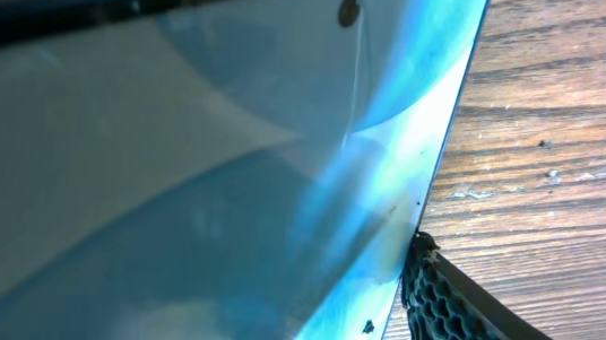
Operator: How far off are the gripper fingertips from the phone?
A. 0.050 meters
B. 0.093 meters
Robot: A
